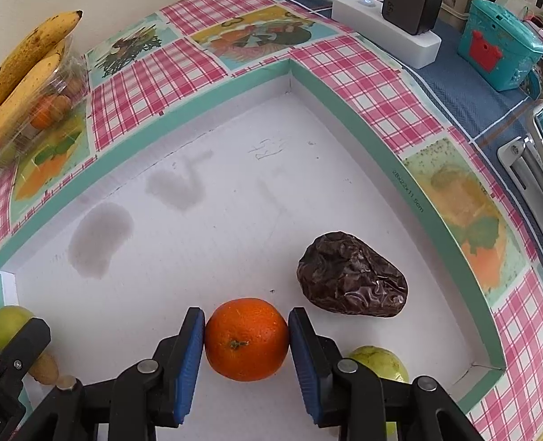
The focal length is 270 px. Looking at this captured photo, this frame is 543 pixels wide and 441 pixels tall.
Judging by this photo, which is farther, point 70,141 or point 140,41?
point 140,41

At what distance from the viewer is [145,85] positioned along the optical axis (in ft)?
0.680

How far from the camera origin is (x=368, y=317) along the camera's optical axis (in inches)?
5.16

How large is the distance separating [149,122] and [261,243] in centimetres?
13.1

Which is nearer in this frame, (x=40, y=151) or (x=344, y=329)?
(x=344, y=329)

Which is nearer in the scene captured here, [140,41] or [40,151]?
[40,151]

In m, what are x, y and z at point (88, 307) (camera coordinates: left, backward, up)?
(0.119, -0.143, -0.055)

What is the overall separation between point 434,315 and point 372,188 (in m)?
0.082

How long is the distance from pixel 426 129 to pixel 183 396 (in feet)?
0.709

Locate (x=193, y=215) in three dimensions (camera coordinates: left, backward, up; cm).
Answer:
(4.6, -15.9, 0.3)

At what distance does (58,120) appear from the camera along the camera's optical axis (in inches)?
8.33

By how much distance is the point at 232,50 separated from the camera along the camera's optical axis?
21.0 cm

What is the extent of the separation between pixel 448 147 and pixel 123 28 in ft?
1.378

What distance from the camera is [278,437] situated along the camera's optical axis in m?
0.112

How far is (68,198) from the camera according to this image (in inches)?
5.98

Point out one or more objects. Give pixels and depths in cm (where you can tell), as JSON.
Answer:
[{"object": "teal toy box", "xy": [499, 48]}, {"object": "white power strip", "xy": [383, 33], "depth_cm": 20.2}, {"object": "tablet stand", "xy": [536, 195]}, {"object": "tray floor", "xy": [201, 251], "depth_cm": 15.1}, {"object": "orange", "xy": [246, 339], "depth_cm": 9.8}]

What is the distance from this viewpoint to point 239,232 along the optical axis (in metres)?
0.153

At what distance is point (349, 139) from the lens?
159mm
